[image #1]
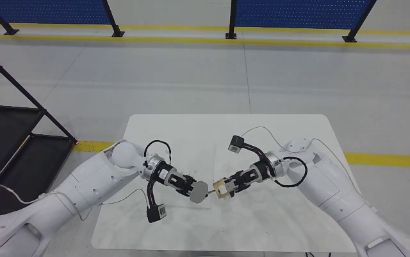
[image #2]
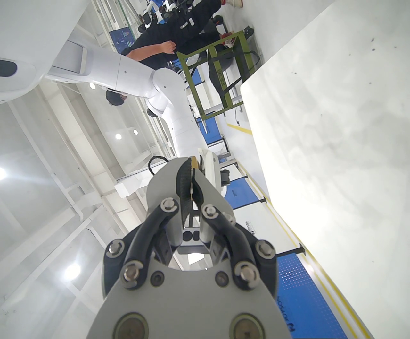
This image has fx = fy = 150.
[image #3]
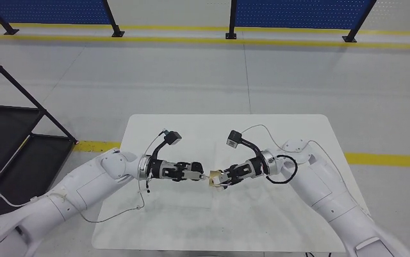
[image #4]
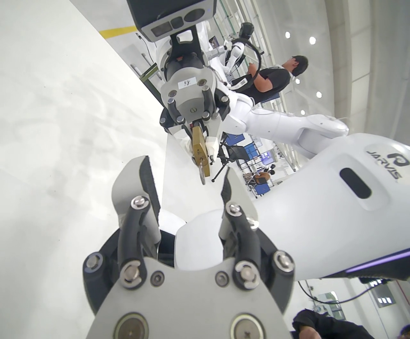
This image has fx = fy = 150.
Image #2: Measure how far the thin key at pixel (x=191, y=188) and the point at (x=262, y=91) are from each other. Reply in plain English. 0.45 meters or so.
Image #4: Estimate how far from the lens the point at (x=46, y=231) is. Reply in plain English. Around 0.18 meters.
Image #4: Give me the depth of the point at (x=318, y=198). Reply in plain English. 0.30 meters.
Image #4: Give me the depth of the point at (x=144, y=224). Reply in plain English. About 0.08 meters.
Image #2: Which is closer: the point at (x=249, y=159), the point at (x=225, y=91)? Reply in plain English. The point at (x=225, y=91) is closest.
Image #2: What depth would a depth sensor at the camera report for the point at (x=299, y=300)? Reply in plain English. Maybe 1.69 meters.
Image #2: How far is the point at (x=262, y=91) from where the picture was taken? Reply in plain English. I'd estimate 0.44 meters.
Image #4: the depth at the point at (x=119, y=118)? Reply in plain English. Close to 0.41 meters.
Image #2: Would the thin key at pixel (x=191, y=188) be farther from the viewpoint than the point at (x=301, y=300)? No.
